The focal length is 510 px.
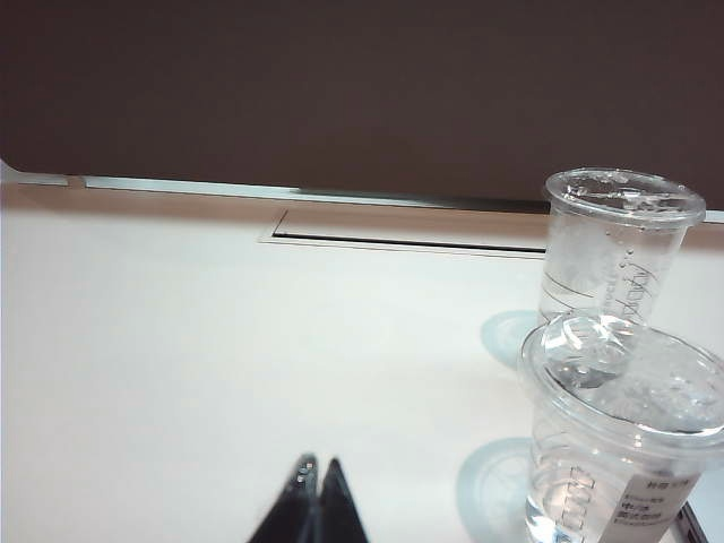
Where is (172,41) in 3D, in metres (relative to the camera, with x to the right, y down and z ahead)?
(-0.242, -0.282, 0.629)

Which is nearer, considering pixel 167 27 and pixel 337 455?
pixel 337 455

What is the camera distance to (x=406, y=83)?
2.096 feet

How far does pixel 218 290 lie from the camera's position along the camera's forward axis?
0.505 metres

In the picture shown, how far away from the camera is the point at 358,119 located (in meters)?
0.666

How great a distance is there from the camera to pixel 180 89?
660mm

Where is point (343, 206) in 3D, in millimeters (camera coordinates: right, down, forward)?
(-41, -96, 742)

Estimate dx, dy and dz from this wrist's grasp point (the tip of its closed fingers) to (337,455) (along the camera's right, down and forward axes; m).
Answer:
(-0.012, 0.077, 0.229)

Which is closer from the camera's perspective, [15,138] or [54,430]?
[54,430]

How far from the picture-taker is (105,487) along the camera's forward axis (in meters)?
0.296

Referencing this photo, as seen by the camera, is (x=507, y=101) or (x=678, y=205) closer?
(x=678, y=205)

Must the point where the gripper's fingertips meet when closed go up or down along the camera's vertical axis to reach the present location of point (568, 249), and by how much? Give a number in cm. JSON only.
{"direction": "up", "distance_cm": 5.4}

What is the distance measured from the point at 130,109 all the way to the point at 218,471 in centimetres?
54.5

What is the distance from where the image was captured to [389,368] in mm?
404

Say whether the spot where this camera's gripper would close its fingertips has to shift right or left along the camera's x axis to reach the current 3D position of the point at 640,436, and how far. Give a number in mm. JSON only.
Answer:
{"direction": "right", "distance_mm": 110}

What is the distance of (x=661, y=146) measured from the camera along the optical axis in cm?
66.3

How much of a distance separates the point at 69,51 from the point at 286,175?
0.303 m

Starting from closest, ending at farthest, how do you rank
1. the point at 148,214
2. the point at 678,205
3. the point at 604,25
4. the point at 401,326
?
the point at 678,205 → the point at 401,326 → the point at 604,25 → the point at 148,214

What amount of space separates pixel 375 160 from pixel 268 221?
0.541 ft

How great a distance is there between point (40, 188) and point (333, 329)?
0.574 meters

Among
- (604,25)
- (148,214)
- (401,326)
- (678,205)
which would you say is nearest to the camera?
(678,205)

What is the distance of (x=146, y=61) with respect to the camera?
0.643 metres

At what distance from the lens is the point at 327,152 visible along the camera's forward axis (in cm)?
69.3

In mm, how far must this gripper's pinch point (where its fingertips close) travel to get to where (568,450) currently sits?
159

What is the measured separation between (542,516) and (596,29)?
55.4 cm

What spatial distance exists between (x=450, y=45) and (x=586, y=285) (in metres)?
0.390

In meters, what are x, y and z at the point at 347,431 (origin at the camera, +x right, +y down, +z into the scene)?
(-0.016, 0.106, 0.342)
